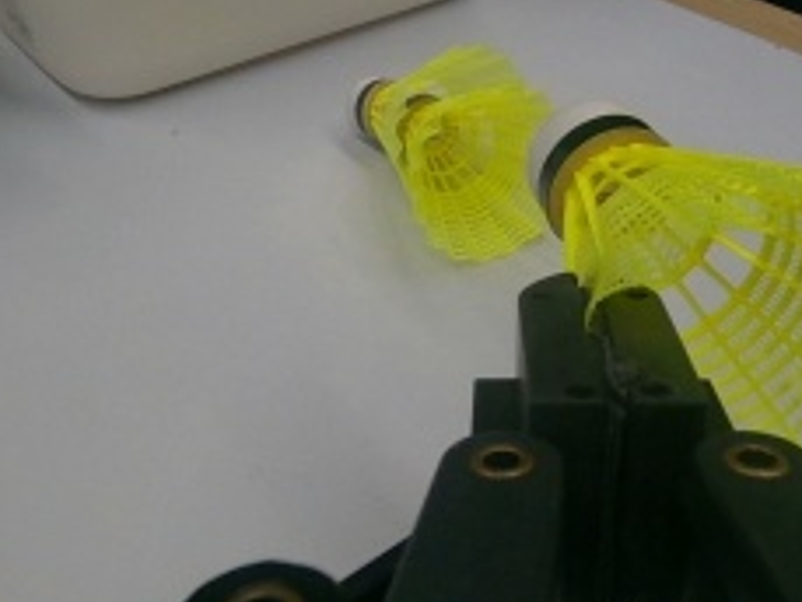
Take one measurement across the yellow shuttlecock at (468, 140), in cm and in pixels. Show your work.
Real size: about 7.6 cm
Endpoints: (423, 68), (531, 239)
Apparent size = sqrt((531 - 423)^2 + (239 - 68)^2) = 202 px
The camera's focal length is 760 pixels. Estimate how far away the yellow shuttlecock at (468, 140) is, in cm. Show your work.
Depth = focal length * real size / apparent size = 760 * 7.6 / 202 = 28.6 cm
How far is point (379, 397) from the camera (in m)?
0.231
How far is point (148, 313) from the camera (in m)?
0.252
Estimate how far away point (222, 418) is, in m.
0.223
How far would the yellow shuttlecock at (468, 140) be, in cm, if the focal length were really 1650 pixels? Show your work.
Depth = focal length * real size / apparent size = 1650 * 7.6 / 202 = 62.1 cm
